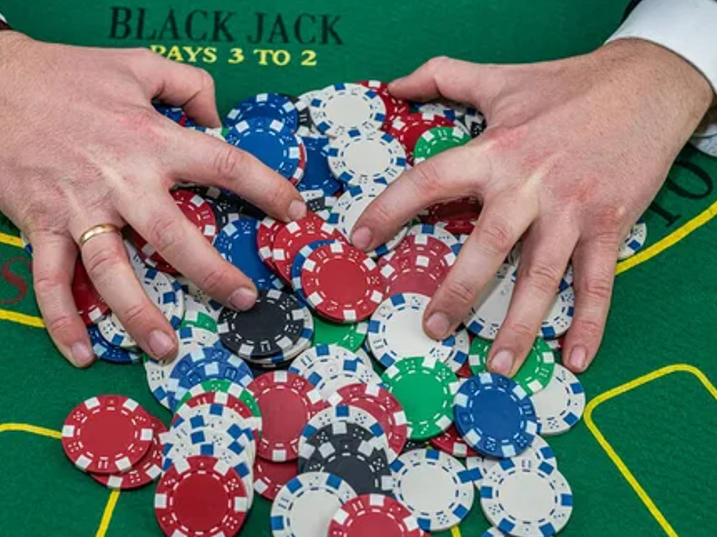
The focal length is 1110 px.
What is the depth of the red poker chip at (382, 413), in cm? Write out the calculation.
Edge pixels: (337, 389), (406, 443)
Actual size ≈ 4.0 cm
Size in pixels = sqrt((406 - 337)^2 + (443 - 389)^2) = 88 px
Distance = focal length * actual size / size in pixels = 1110 * 4.0 / 88 = 50.5 cm
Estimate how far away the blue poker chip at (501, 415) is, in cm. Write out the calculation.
Edge pixels: (496, 373), (496, 459)
Actual size ≈ 3.8 cm
Size in pixels = 459 - 373 = 86 px
Distance = focal length * actual size / size in pixels = 1110 * 3.8 / 86 = 49.0 cm
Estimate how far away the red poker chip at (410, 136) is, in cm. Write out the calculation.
Edge pixels: (407, 159), (453, 122)
Actual size ≈ 3.3 cm
Size in pixels = sqrt((453 - 407)^2 + (159 - 122)^2) = 59 px
Distance = focal length * actual size / size in pixels = 1110 * 3.3 / 59 = 62.1 cm
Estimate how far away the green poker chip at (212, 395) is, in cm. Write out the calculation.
Edge pixels: (178, 406), (259, 412)
Actual size ≈ 3.7 cm
Size in pixels = sqrt((259 - 178)^2 + (412 - 406)^2) = 81 px
Distance = focal length * actual size / size in pixels = 1110 * 3.7 / 81 = 50.7 cm
